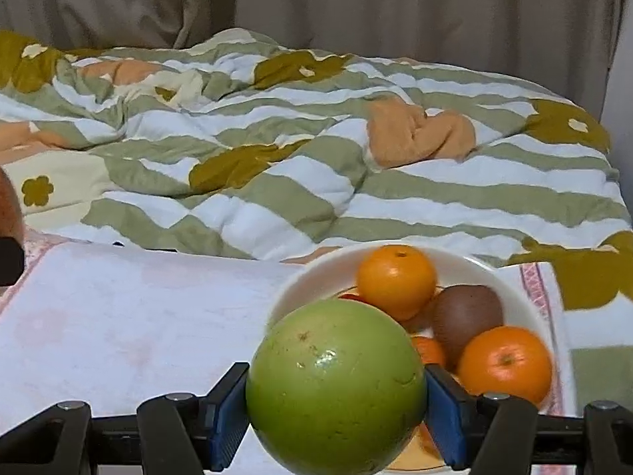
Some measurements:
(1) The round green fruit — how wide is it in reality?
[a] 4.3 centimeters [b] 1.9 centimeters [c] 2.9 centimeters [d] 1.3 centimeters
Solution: a
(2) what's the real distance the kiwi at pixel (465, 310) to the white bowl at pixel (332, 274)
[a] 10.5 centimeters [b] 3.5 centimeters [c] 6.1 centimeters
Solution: a
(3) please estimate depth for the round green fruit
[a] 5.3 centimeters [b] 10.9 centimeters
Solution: b
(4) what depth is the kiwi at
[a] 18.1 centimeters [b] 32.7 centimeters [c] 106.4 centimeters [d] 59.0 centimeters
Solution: b
